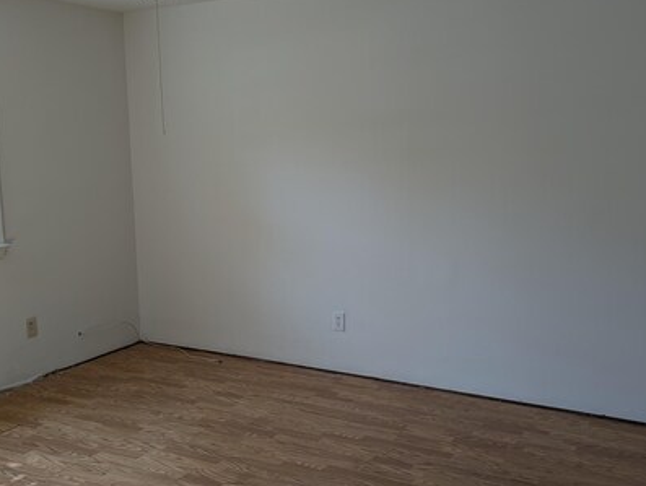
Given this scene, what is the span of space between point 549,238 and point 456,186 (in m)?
0.57

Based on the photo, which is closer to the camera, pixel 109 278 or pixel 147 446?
pixel 147 446

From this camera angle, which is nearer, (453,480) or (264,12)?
(453,480)

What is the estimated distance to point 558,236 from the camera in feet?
11.9

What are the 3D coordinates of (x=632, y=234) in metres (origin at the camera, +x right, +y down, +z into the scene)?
(1.54, -0.04, 3.48)

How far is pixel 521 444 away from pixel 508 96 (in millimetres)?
1789

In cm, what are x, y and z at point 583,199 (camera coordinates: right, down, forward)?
(133, -22, 356)

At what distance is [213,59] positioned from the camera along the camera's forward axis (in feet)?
14.5

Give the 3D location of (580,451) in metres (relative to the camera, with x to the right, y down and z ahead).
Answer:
(1.21, 0.98, 3.25)

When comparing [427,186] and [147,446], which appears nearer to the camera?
[147,446]

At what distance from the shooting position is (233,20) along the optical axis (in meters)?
4.33

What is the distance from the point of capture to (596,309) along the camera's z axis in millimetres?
3598

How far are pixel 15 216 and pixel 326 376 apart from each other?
7.09ft

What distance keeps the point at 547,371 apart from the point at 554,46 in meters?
1.72

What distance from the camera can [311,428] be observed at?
11.4 ft

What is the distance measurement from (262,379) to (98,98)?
221 cm

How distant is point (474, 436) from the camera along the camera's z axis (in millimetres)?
3386

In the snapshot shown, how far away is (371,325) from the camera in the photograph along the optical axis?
4.18 m

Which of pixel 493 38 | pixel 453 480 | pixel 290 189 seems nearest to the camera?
pixel 453 480

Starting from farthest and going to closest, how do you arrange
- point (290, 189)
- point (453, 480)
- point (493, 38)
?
point (290, 189) → point (493, 38) → point (453, 480)

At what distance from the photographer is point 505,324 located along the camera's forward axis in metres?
3.82

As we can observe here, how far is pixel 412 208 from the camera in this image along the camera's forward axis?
13.0 feet

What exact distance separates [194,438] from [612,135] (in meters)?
2.58
